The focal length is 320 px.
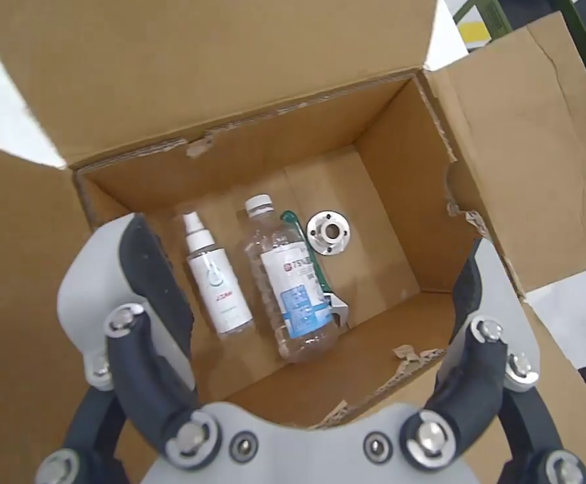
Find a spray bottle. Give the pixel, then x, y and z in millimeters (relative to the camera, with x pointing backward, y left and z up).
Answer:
(212, 286), at (-332, 82, -45)

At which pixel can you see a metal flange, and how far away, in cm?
(330, 230), 39.9 cm

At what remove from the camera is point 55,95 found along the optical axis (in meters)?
0.18

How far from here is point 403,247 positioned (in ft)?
1.38

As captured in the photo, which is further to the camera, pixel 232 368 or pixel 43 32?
pixel 232 368

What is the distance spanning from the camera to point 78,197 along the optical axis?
0.711 ft

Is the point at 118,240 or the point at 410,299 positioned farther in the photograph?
the point at 410,299

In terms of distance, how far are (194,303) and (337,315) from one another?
0.17m

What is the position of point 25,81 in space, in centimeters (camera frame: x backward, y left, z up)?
(-17.4, 15.2, 9.0)

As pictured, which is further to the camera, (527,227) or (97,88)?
(527,227)

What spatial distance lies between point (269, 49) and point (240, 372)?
12.67 inches

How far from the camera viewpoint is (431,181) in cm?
32.0

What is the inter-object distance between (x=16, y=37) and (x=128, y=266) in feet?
0.55

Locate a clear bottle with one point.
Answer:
[289,296]

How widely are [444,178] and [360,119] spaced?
114 mm

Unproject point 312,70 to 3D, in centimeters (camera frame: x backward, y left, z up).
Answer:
(-24.1, -1.5, 13.5)

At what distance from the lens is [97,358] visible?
3.19 inches

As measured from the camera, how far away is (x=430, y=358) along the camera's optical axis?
24.8 cm

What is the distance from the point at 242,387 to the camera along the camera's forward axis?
0.36 meters

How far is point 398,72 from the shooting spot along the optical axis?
27.1 cm
